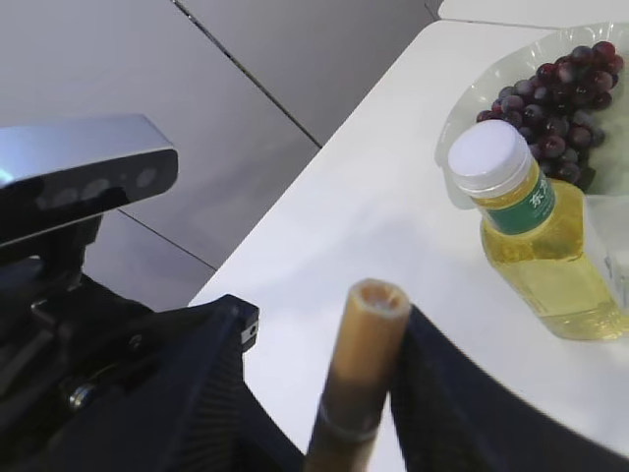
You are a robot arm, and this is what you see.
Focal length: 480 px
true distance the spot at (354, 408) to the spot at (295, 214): 0.61m
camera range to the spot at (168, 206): 1.12m
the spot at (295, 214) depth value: 0.71m
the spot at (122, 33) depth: 0.92m
